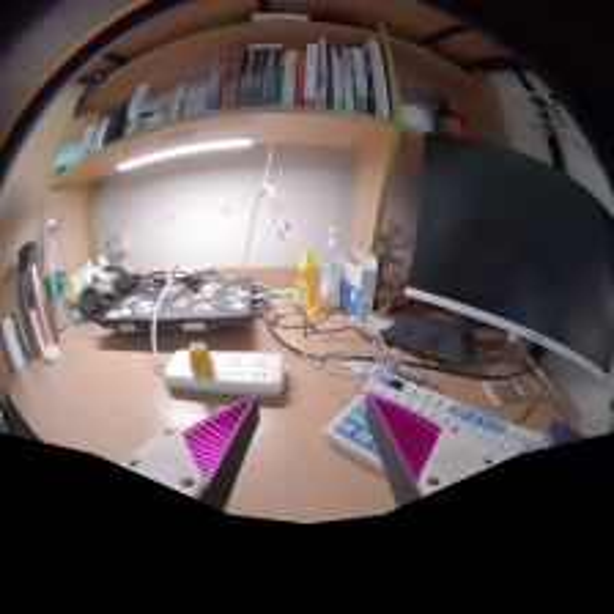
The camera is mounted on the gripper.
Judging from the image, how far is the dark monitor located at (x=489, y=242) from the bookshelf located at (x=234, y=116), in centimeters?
52.8 cm.

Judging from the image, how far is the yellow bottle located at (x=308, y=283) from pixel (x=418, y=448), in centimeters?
48.4 cm.

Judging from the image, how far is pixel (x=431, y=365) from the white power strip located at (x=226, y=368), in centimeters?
34.7 cm.

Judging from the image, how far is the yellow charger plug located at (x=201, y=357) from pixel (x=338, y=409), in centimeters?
19.5 cm.

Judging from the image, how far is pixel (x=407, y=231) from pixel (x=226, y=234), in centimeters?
65.5 cm.

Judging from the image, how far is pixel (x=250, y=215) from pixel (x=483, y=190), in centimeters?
70.6 cm.

